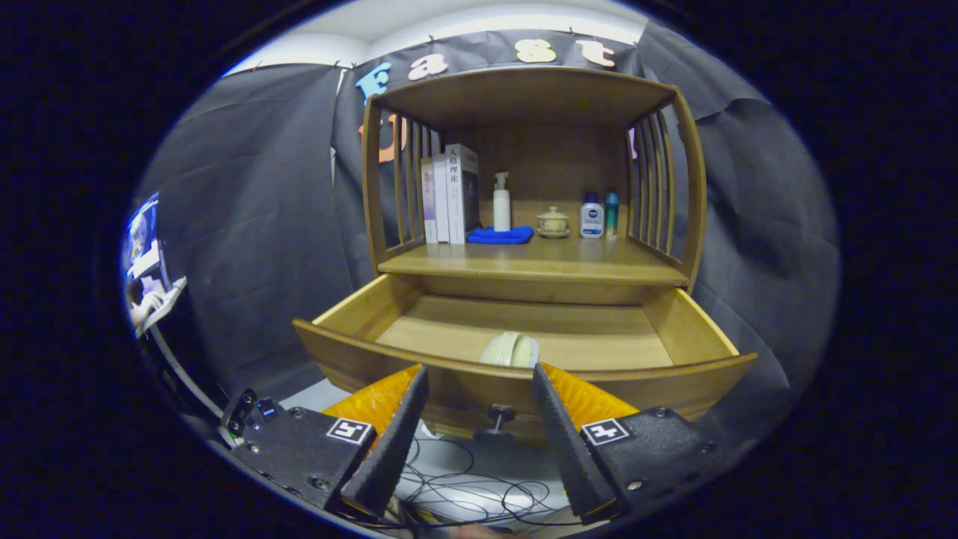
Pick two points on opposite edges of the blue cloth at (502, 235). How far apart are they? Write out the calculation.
Physical size ≈ 14.8 cm
Edge pixels: (469, 235), (532, 235)
Apparent size = 532 - 469 = 63 px
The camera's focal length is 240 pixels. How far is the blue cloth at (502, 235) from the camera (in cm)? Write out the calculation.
Distance from the camera = focal length * physical size / apparent size = 240 * 14.8 / 63 = 56.4 cm
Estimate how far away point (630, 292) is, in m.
0.419
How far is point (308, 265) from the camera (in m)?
0.937
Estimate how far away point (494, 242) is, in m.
0.538
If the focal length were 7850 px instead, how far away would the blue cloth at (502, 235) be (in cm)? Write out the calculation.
Distance from the camera = focal length * physical size / apparent size = 7850 * 14.8 / 63 = 1844.1 cm
